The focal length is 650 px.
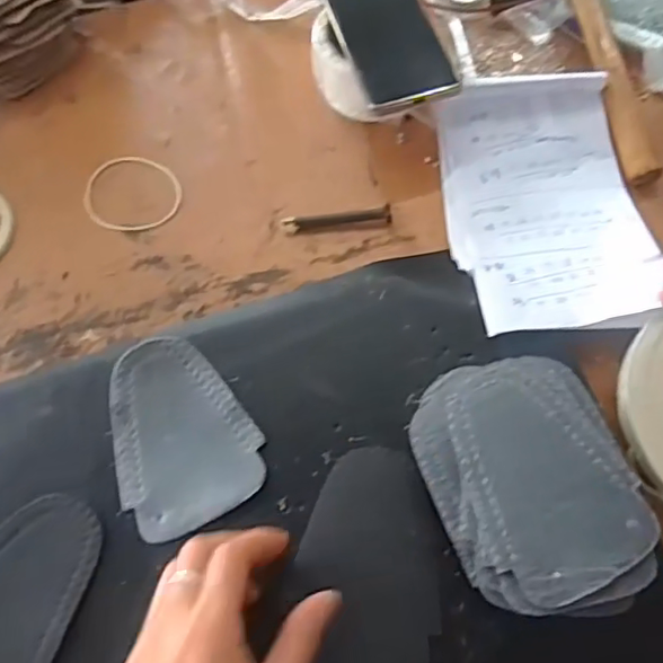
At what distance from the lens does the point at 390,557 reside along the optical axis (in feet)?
1.275

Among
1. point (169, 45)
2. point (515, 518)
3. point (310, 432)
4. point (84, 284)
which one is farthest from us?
point (169, 45)

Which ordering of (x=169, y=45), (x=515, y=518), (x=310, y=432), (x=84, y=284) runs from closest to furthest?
(x=515, y=518)
(x=310, y=432)
(x=84, y=284)
(x=169, y=45)

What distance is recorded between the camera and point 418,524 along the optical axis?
1.288ft

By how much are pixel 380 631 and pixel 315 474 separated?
97 mm

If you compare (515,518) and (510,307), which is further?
(510,307)

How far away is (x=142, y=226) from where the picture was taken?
52.4 cm

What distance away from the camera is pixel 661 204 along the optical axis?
487mm

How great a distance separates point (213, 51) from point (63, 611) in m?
0.472

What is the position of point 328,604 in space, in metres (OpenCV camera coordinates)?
(0.000, 0.145, 0.357)

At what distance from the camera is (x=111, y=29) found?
24.45 inches

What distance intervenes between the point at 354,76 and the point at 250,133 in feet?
0.360

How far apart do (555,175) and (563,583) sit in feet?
1.013

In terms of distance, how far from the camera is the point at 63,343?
1.615 ft

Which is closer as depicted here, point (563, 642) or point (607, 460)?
point (607, 460)

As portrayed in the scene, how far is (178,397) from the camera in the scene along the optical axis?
441mm

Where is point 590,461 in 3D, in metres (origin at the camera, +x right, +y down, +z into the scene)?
(0.146, 0.072, 0.358)

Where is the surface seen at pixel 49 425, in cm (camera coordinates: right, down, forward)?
(-18.6, 6.1, 44.7)

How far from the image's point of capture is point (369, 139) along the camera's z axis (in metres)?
0.540

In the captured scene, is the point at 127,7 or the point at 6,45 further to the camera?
the point at 127,7

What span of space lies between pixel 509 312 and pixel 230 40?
38.0 cm

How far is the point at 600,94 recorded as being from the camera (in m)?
0.500

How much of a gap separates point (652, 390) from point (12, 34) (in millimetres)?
575
